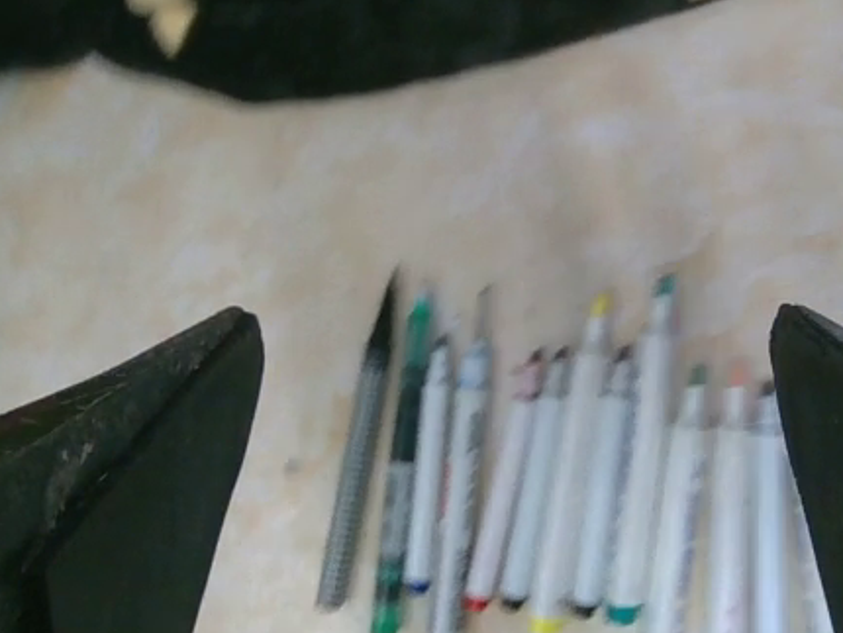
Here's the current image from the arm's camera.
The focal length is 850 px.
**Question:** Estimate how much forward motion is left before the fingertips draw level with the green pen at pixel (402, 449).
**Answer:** approx. 4.7 cm

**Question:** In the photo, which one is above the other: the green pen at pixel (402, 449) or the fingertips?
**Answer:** the fingertips

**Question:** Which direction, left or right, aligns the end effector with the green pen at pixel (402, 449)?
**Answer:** left

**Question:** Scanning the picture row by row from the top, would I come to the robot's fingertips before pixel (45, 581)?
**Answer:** yes

